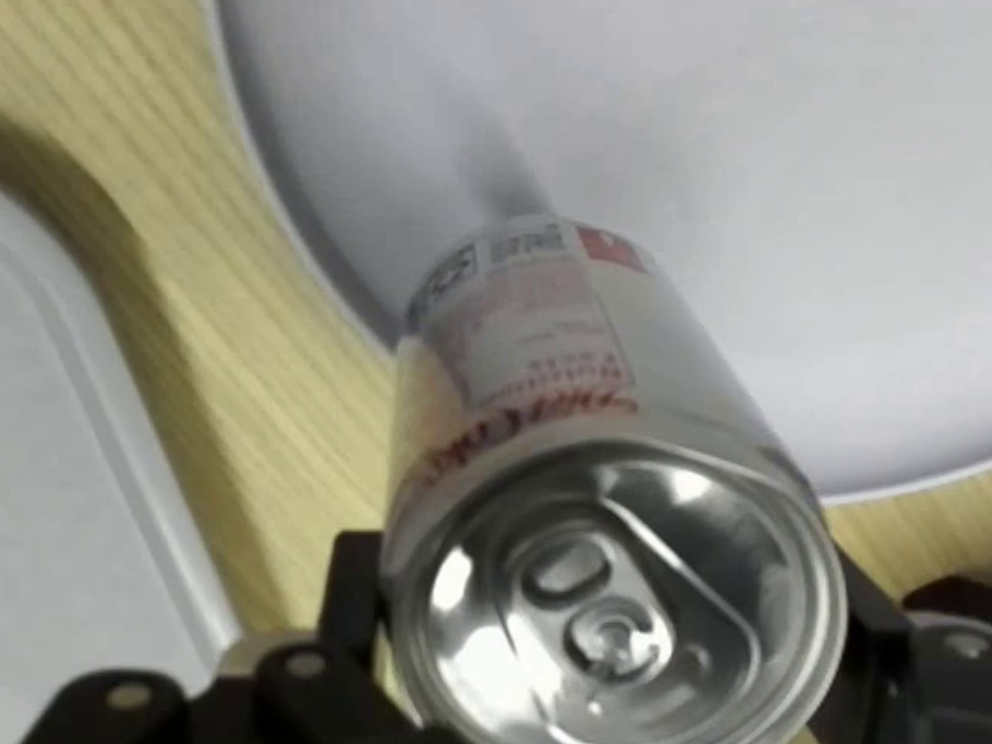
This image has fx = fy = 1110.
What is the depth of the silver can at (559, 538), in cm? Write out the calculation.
True size ≈ 5.7 cm
Opposite edges: (393, 650), (756, 408)
Size in the image = sqrt((756 - 393)^2 + (650 - 408)^2) = 436 px
Depth = focal length * true size / size in the image = 1110 * 5.7 / 436 = 14.5 cm
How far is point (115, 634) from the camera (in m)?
0.312
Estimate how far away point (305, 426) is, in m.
0.285
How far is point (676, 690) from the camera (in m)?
0.142
